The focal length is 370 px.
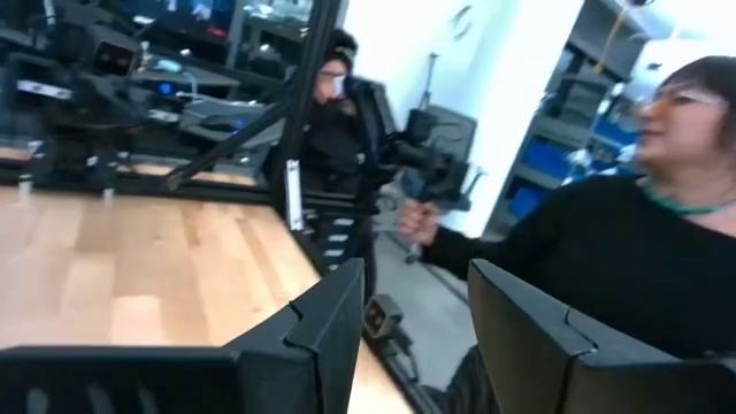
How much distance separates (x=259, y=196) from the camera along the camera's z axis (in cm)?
84.5

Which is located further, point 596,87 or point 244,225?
point 596,87

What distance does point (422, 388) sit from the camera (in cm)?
45.6

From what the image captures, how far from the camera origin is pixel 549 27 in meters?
3.013

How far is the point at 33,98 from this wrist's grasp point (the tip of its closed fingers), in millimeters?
510

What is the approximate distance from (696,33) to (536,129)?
167.6cm

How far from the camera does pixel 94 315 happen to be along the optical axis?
406 millimetres

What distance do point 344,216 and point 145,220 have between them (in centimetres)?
46.4

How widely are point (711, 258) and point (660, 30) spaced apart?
4.274 m

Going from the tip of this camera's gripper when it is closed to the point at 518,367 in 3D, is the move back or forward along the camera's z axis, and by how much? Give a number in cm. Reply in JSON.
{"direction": "back", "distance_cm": 3.4}

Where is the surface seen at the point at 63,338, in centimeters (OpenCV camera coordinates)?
(-30.8, 12.8, 36.8)

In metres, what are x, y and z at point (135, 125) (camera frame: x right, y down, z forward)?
(-0.287, -0.103, 0.447)

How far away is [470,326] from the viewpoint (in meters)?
2.556

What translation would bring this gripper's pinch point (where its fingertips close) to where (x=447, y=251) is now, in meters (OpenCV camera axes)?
(0.158, 0.070, 0.706)

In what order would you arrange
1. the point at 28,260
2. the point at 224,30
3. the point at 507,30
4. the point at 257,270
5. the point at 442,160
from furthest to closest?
the point at 507,30, the point at 224,30, the point at 442,160, the point at 257,270, the point at 28,260

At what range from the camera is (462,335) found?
7.921 feet

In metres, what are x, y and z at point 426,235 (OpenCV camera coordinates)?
(0.119, 0.053, 0.808)

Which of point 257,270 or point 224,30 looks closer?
point 257,270

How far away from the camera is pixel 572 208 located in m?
0.798

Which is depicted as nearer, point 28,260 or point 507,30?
point 28,260

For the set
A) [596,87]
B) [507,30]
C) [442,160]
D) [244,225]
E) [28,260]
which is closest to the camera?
[28,260]

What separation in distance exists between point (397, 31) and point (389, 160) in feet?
8.028

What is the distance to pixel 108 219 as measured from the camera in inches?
23.29

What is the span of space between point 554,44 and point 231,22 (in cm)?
268.6

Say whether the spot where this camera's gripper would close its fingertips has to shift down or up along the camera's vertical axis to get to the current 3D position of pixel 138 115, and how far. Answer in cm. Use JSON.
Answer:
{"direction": "up", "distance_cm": 13.2}

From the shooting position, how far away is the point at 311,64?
763 mm

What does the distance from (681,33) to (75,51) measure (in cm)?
494.5
